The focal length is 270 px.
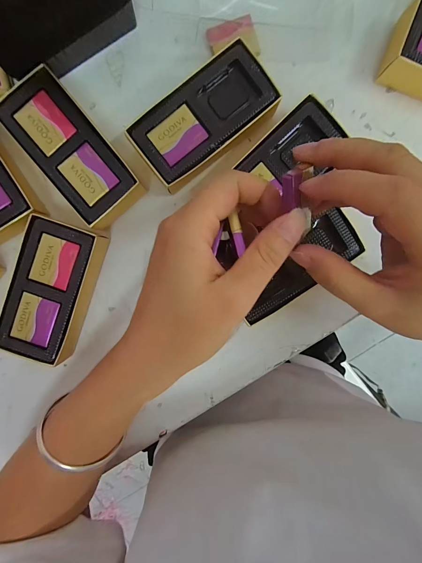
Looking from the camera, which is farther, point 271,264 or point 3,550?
point 3,550

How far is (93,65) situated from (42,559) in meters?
0.368

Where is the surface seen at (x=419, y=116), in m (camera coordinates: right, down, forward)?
(0.187, -0.148, 0.246)

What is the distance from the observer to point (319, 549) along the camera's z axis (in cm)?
15.7

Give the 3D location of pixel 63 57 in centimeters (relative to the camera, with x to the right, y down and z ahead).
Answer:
(-12.2, -18.4, 22.7)

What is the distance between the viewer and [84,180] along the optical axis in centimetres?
21.6

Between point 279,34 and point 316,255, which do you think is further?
point 279,34

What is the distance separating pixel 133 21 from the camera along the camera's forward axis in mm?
233

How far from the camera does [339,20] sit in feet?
0.778

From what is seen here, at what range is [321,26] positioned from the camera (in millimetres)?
237

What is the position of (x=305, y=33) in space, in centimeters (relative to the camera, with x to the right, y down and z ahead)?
(8.2, -21.5, 23.8)

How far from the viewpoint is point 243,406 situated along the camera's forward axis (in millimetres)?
296

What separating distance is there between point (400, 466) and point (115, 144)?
321mm

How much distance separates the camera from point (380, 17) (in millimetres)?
240

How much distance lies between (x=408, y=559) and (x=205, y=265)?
0.183 meters

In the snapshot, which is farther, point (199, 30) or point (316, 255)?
point (199, 30)

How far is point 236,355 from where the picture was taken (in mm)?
261

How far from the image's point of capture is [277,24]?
237 mm

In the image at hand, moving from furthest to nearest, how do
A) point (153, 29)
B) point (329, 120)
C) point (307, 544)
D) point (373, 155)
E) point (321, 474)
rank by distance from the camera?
1. point (153, 29)
2. point (329, 120)
3. point (321, 474)
4. point (307, 544)
5. point (373, 155)

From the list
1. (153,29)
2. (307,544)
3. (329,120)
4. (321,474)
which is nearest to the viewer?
(307,544)

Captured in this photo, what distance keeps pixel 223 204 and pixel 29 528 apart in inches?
9.50

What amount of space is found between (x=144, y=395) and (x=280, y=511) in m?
0.126

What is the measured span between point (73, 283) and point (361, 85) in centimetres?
30.1
